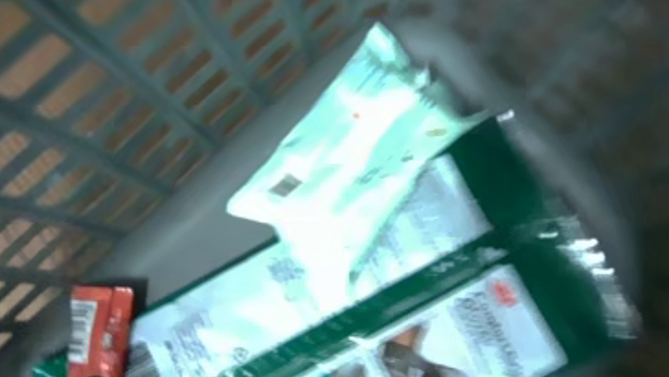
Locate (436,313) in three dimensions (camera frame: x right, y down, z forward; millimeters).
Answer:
(55, 67, 316)

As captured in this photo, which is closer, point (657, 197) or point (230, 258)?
point (657, 197)

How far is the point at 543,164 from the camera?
0.33 m

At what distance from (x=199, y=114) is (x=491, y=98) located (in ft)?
0.54

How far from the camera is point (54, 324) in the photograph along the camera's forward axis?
1.111 ft

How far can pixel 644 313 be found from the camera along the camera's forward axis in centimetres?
30.8

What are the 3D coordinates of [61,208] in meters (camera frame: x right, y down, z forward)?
(-0.120, 0.009, 0.267)

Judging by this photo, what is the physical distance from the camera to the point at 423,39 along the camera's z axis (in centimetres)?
34.7

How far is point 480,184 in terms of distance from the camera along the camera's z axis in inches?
12.95

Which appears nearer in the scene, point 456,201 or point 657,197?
point 657,197

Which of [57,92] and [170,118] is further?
[170,118]

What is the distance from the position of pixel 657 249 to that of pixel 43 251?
308 mm

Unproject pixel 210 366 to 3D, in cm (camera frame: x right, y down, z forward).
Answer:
(-6.7, 9.7, 32.4)

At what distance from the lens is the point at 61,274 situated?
12.30 inches

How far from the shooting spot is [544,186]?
1.075 feet

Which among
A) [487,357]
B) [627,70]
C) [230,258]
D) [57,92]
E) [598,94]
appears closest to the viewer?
[57,92]

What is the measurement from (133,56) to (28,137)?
0.154ft

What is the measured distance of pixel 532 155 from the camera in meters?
0.33

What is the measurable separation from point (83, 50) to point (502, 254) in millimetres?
227

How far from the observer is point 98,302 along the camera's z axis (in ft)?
1.08

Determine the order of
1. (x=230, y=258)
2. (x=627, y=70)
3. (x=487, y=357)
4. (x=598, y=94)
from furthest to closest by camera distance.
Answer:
(x=230, y=258) → (x=487, y=357) → (x=598, y=94) → (x=627, y=70)

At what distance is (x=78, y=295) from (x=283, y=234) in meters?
0.12

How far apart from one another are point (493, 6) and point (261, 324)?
0.20 metres
